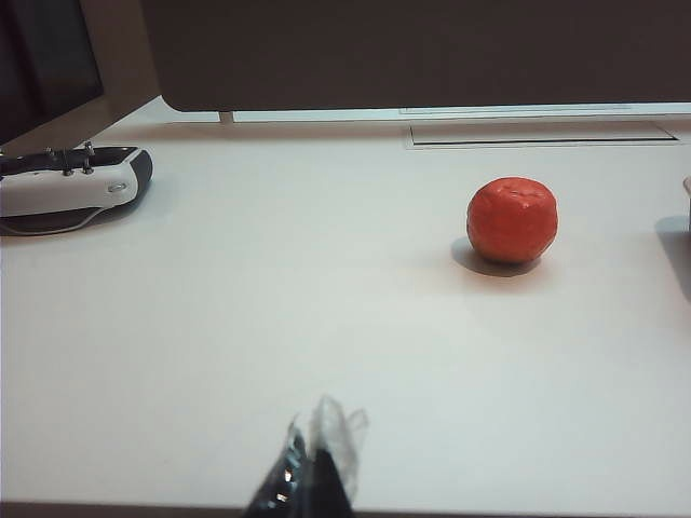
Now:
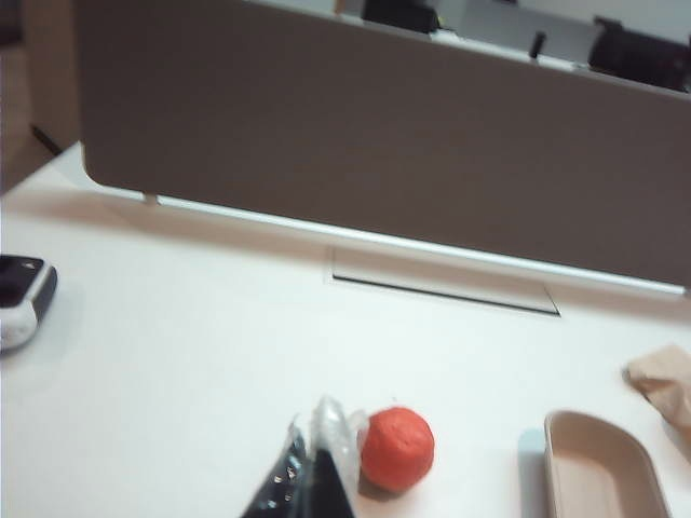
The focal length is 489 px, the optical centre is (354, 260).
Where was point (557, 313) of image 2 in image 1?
[674, 138]
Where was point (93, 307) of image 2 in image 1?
[188, 185]
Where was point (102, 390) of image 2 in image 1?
[206, 230]
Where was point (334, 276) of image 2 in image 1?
[414, 144]
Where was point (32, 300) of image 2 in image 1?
[131, 162]
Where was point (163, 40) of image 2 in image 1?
out of view
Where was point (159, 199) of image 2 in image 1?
[234, 116]
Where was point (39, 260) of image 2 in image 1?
[133, 147]
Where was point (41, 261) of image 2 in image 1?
[135, 147]
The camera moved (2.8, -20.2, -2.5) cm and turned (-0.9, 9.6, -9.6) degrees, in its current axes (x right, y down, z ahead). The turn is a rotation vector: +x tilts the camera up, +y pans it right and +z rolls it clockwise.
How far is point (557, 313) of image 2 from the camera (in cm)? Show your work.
Match in image 1: (674, 138)
Lens distortion: small
Without the rotation = (674, 138) rotated by (0.9, -9.6, 9.6) degrees = (583, 185)
Shift in y = 185 - 313 = -128 px
Pixels from centre = 185 - 260 = -75 px
Depth = (focal length * move down - pixels from centre * move ahead) / shift = (489 * (-20.2) - (-75) * (-2.5)) / (-128) = (-9877.8 - 187.5) / (-128) = -10065.3 / (-128) = 78.6 cm
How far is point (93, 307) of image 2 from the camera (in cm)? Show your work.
Match in image 1: (188, 185)
Lens distortion: small
Without the rotation = (188, 185) rotated by (0.9, -9.6, 9.6) degrees = (107, 135)
Shift in y = 135 - 307 = -172 px
Pixels from centre = 135 - 260 = -125 px
Depth = (focal length * move down - pixels from centre * move ahead) / shift = (489 * (-20.2) - (-125) * (-2.5)) / (-172) = (-9877.8 - 312.5) / (-172) = -10190.3 / (-172) = 59.2 cm
